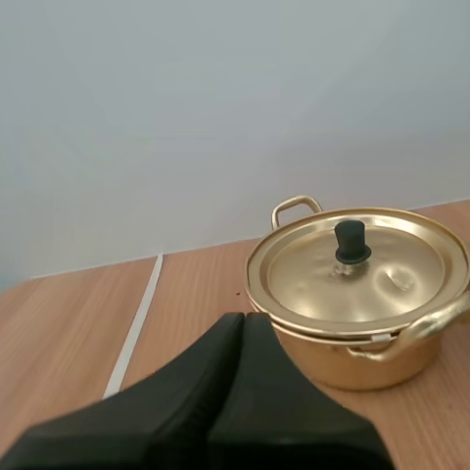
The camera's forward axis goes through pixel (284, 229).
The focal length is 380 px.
**Question:** in camera coordinates (x right, y up, z backward), what is the position of the black knob? use cm.
**Answer:** [4.8, -0.9, -27.7]

